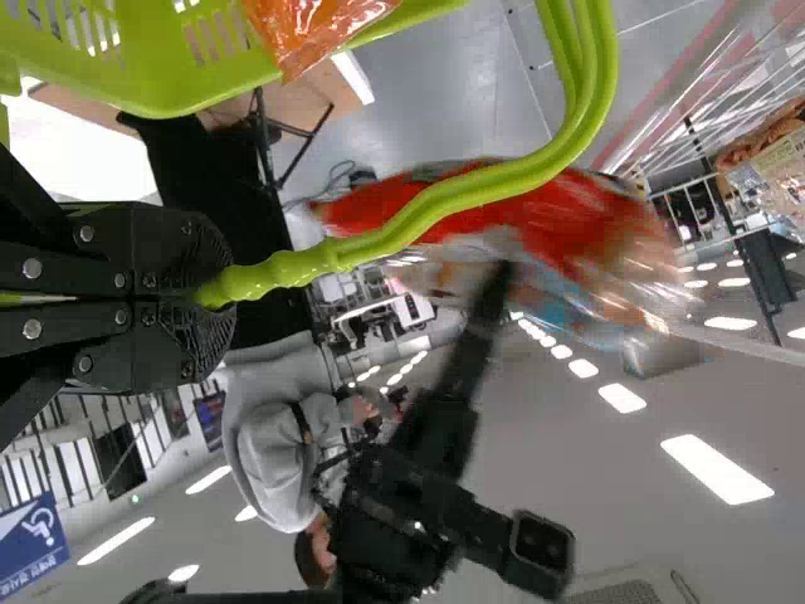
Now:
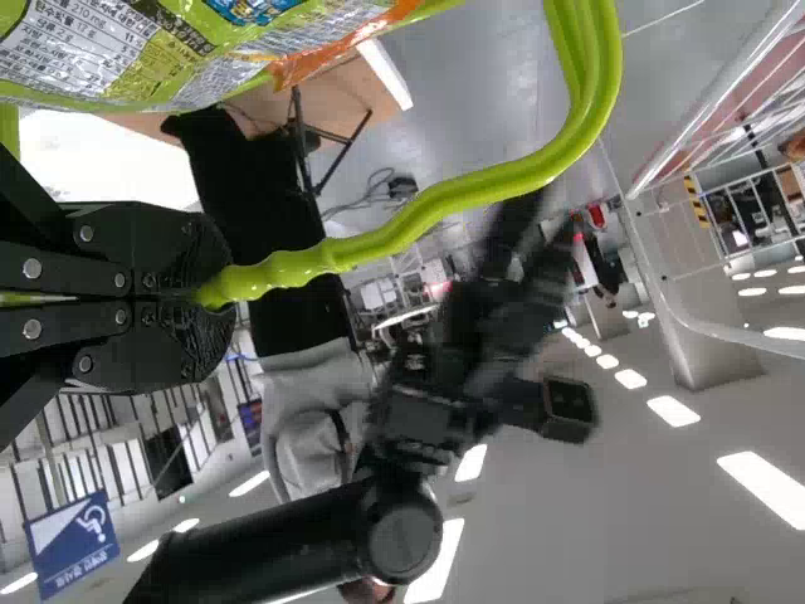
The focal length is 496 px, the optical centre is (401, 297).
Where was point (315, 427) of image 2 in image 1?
[275, 418]
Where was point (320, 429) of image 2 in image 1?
[280, 421]
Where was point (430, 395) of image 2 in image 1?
moved
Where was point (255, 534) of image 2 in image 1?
moved
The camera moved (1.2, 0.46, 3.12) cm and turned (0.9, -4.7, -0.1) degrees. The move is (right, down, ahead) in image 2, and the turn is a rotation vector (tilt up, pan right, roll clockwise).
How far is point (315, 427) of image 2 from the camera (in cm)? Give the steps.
Match in image 1: (275, 418)
Lens distortion: small
Corrected for the turn = (275, 418) rotated by (-0.9, 4.7, 0.1) degrees = (317, 424)
Parallax in y = 424 - 427 = -3 px, too small to triangulate
Depth ≈ 141.4 cm
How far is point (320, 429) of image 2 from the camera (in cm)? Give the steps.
Match in image 1: (280, 421)
Lens distortion: small
Corrected for the turn = (280, 421) rotated by (-0.9, 4.7, 0.1) degrees = (322, 427)
Parallax in x = 322 - 320 = 2 px, too small to triangulate
Depth ≈ 140.8 cm
